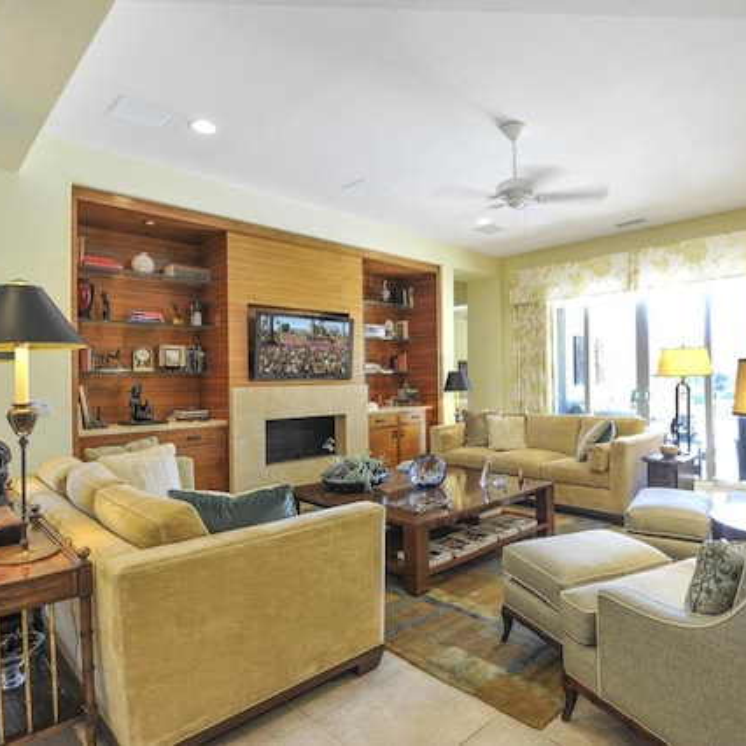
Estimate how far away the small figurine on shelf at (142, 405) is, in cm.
493.8
